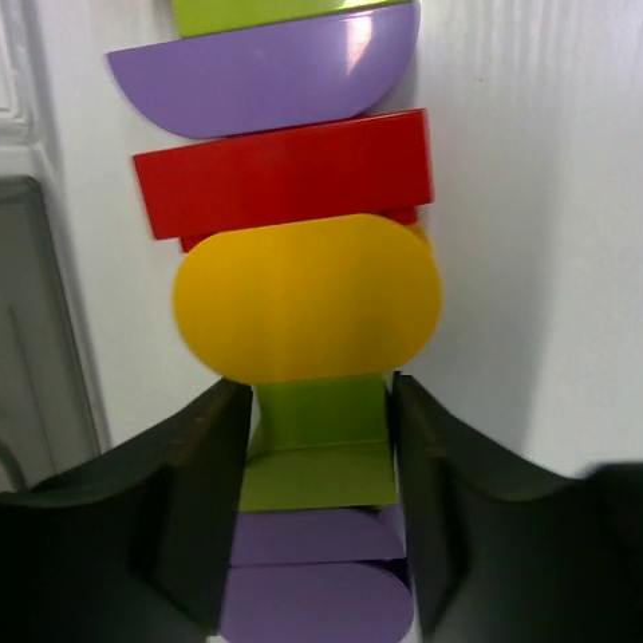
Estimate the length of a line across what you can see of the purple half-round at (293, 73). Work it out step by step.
Actual span: about 5.8 cm
Endpoints: (127, 99), (412, 55)
Span in the image = sqrt((412 - 127)^2 + (99 - 55)^2) = 288 px
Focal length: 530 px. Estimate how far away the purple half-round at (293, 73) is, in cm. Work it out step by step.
Distance = focal length * actual span / span in the image = 530 * 5.8 / 288 = 10.7 cm
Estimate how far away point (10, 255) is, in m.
0.156
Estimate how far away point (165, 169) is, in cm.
11.1
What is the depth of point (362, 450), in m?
0.133
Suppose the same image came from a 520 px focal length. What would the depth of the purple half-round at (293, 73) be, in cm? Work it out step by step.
Distance = focal length * actual span / span in the image = 520 * 5.8 / 288 = 10.5 cm
